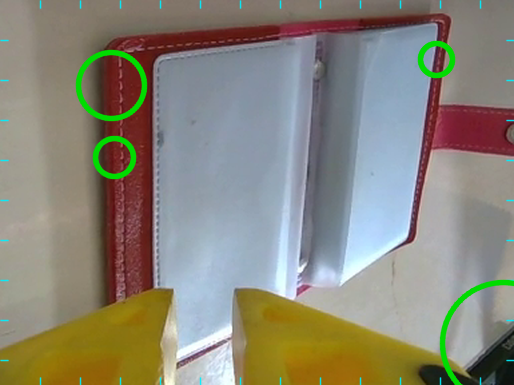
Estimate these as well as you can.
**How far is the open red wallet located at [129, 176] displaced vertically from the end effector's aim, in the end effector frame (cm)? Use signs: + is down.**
-0.2

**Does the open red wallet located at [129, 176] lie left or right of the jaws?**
left

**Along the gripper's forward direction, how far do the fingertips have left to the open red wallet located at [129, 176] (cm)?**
4.4

